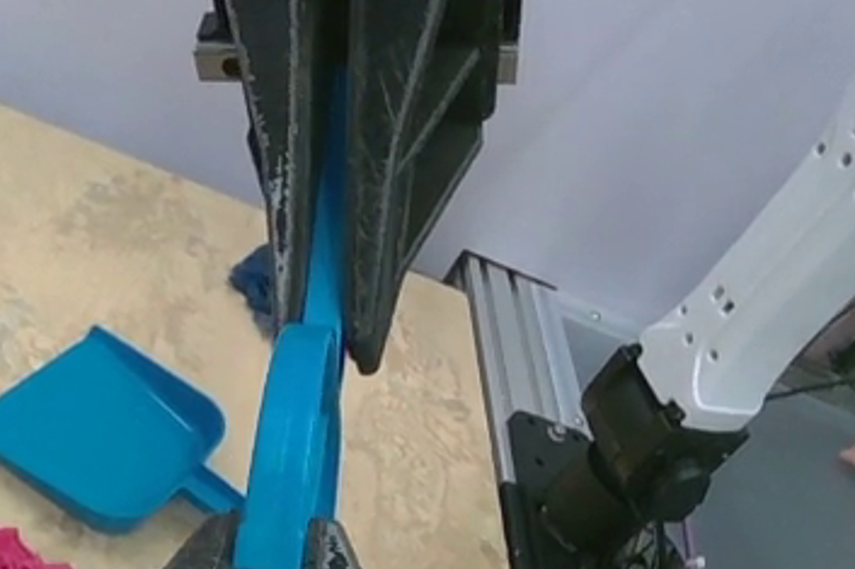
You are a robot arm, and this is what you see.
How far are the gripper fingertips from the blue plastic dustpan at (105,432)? Approx. 401 millimetres.
